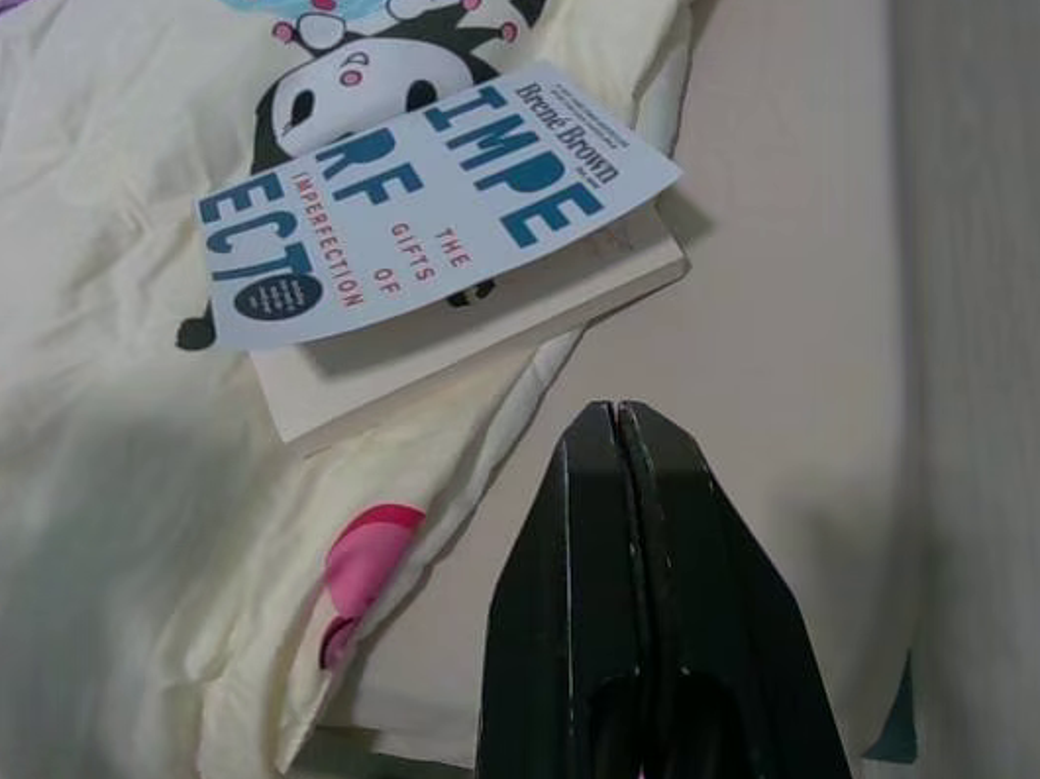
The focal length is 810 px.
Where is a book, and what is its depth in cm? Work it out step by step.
Position in the image: (379, 224)
Opposite edges: (212, 299), (631, 133)
Size in pixels = sqrt((631 - 212)**2 + (299 - 133)**2) = 451 px
Physical size ~ 19.6 cm
Depth = focal length * physical size / size in pixels = 810 * 19.6 / 451 = 35.2 cm
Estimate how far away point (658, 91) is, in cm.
40.9
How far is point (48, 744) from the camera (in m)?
0.304
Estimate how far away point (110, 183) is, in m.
0.398
